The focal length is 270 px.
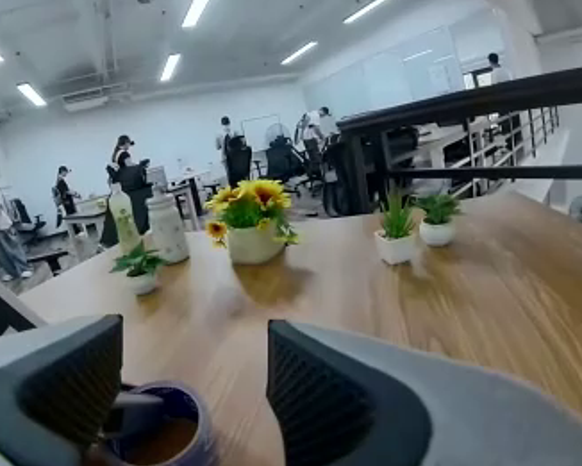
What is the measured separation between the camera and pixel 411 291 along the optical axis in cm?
39.3

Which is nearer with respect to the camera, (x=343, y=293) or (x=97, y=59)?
(x=343, y=293)

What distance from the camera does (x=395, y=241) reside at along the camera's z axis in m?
0.460

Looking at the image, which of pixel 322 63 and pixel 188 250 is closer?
pixel 188 250

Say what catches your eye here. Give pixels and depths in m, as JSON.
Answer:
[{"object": "roll", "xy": [157, 436], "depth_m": 0.203}]

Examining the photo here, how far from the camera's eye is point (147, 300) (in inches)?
17.55

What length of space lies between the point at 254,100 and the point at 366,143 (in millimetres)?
5144

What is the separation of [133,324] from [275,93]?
622.9 cm

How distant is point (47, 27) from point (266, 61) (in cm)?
479.1

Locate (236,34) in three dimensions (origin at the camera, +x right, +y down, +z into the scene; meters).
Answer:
(-0.832, -3.866, 4.407)

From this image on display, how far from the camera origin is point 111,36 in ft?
9.573

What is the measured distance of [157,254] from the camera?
1.556 feet

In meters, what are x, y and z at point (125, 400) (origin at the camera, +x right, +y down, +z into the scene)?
(-0.119, 0.140, 0.175)

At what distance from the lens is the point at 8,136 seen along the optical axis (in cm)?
336.4

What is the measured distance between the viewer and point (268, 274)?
50.9cm

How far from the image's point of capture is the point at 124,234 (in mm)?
660

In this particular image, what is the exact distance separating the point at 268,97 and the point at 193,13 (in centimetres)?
321.6

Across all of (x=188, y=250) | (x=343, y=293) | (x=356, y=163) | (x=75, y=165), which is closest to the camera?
(x=343, y=293)
